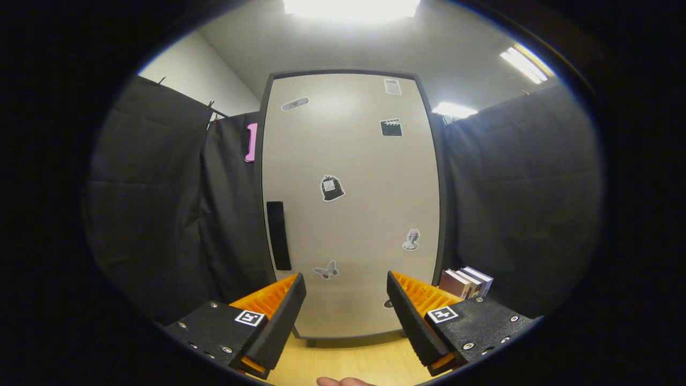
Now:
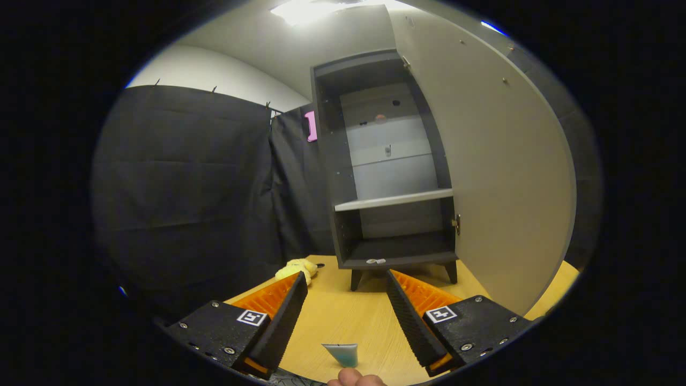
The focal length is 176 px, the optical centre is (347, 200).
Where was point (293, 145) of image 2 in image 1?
[227, 163]
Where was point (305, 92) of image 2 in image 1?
[258, 92]
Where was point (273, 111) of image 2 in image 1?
[214, 113]
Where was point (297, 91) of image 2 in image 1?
[250, 89]
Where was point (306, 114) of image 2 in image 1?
[249, 126]
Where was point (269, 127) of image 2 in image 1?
[204, 135]
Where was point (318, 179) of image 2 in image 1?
[249, 211]
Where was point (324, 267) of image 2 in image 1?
hidden
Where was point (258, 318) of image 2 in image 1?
on the gripper
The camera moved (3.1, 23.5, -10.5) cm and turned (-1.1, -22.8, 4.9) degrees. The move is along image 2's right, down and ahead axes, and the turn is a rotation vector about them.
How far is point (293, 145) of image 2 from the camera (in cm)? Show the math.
Same point in image 1: (227, 163)
Lens distortion: too large to triangulate
Depth by eye ≈ 120.2 cm
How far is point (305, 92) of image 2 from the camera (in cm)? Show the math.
Same point in image 1: (258, 92)
Lens distortion: too large to triangulate
Depth by eye ≈ 248.9 cm
